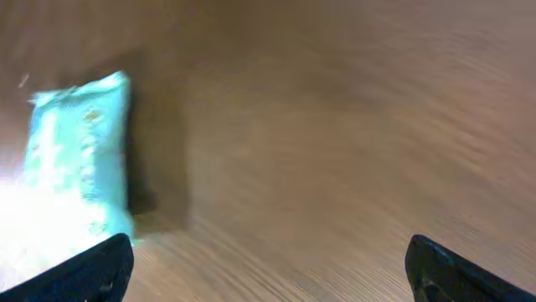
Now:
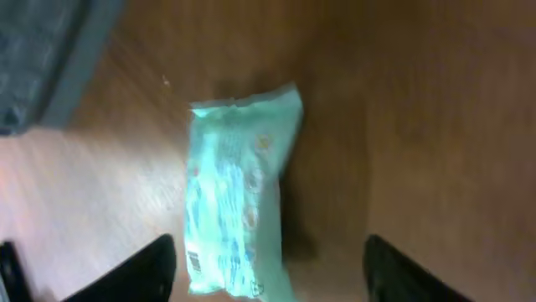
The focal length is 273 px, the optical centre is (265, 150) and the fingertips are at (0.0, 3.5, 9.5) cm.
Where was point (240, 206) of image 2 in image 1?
[75, 167]
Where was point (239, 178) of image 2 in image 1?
[74, 144]
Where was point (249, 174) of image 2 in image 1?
[83, 139]
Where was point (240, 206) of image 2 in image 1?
[75, 167]
